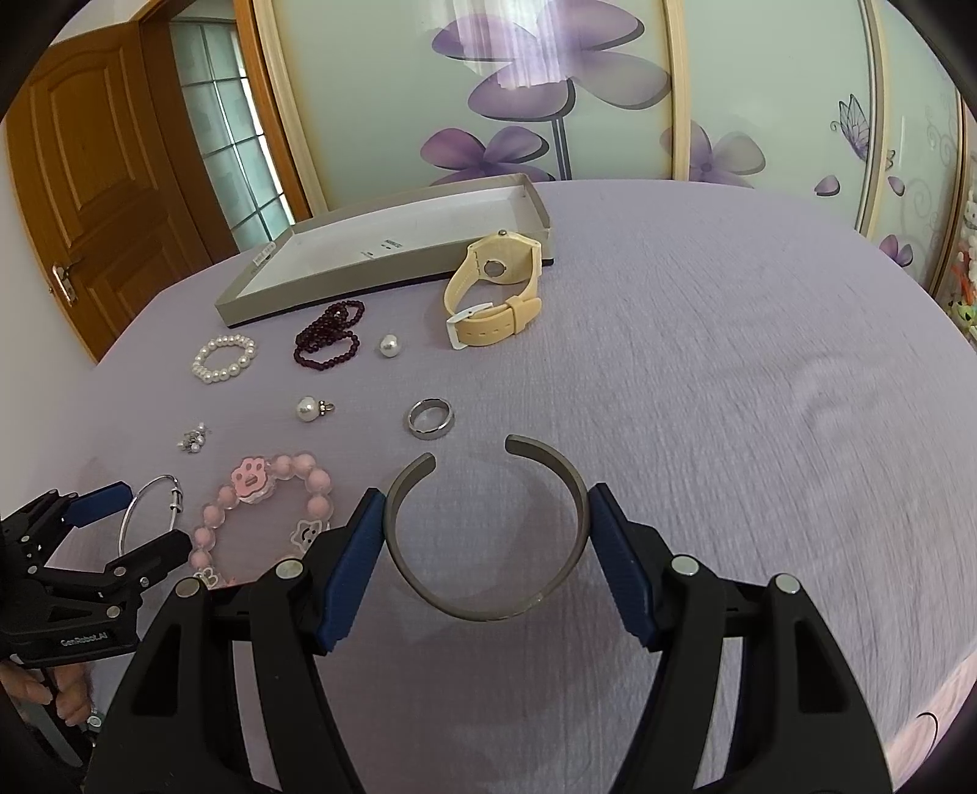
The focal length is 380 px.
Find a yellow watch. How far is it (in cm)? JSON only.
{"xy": [507, 258], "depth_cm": 23.2}
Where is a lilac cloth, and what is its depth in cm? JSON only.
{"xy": [724, 356], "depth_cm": 17.5}
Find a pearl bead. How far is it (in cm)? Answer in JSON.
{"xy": [388, 346], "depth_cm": 20.8}
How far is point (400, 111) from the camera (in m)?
0.59
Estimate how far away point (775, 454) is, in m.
0.13
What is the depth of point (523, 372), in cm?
18.9
